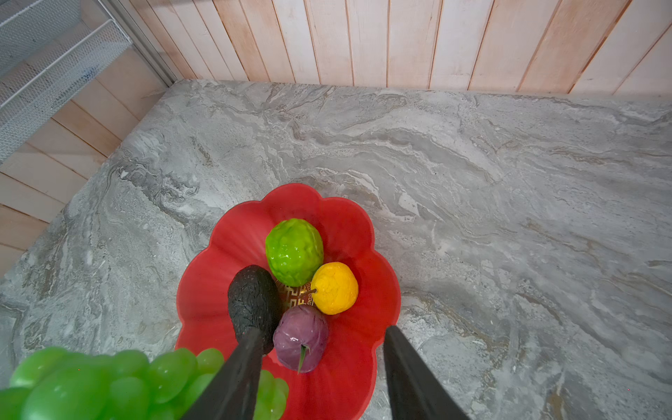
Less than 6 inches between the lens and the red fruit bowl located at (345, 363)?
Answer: No.
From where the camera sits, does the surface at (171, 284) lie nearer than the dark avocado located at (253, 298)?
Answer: No.
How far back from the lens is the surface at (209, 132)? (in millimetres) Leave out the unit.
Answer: 507
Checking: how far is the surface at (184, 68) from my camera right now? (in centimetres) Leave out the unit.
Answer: 65.6
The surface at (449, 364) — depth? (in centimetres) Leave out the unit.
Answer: 23.0
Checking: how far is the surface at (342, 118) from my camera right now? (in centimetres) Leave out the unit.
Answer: 42.6
